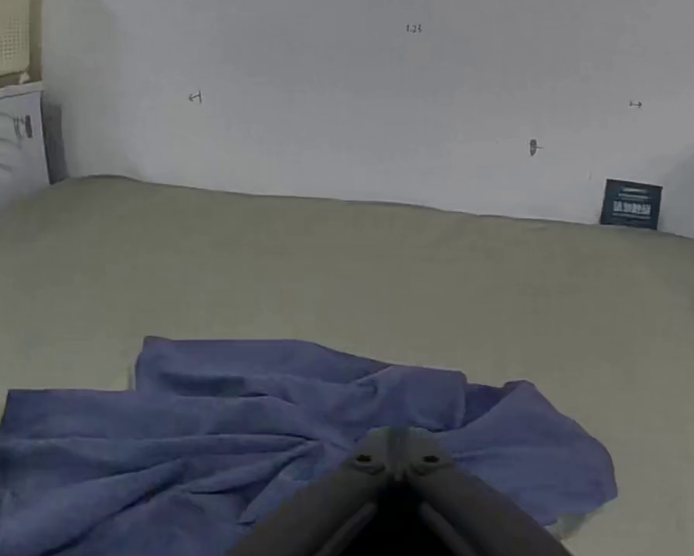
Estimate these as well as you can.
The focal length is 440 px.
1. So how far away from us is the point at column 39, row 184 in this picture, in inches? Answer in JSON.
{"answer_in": 50.3}
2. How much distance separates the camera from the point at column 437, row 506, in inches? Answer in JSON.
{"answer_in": 3.0}
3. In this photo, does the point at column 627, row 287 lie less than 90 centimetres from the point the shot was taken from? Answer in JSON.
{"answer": true}
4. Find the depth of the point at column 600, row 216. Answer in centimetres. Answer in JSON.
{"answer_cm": 107.8}
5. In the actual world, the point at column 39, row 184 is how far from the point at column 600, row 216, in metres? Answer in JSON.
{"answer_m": 1.798}
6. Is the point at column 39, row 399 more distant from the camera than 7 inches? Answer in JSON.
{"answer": true}
